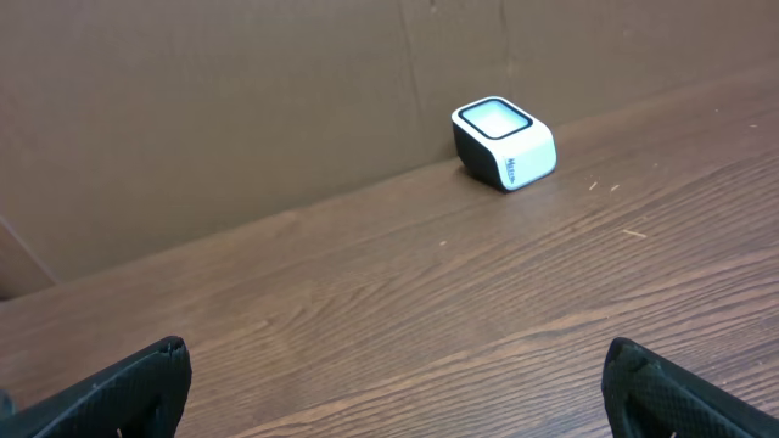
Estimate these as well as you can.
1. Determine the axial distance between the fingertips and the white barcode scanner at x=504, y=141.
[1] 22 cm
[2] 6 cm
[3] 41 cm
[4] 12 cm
[3] 41 cm
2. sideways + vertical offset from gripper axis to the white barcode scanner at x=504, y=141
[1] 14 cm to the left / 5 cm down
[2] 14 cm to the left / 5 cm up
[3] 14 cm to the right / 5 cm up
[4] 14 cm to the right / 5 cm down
[4] 14 cm to the right / 5 cm down
